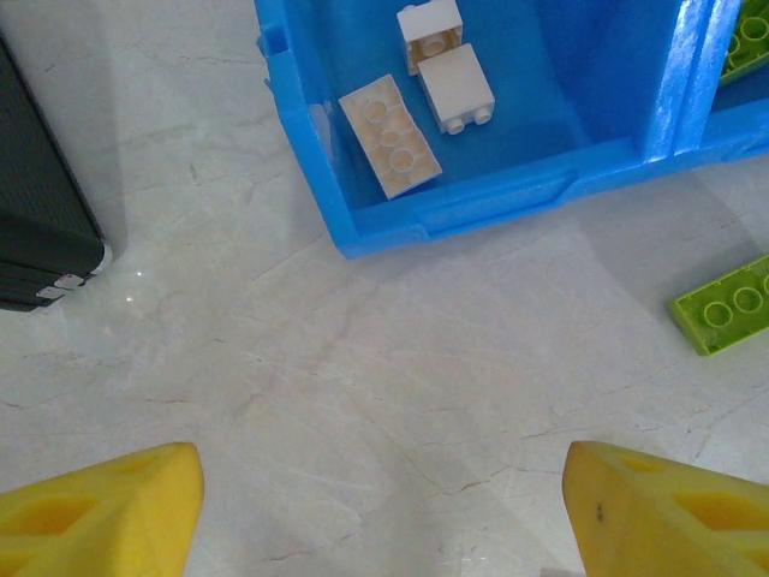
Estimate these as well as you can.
[request] What is the vertical displacement of the blue tray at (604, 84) from the gripper axis in the gripper's own frame, in centimetres?
[reply] up by 6.3
[request] Tell me if the blue tray is further right than the fingers. Reply YES or NO.
[reply] YES.
[request] Is the blue tray still farther away than 12 cm along the line the tool tip is pointing? Reply YES or NO.
[reply] YES.
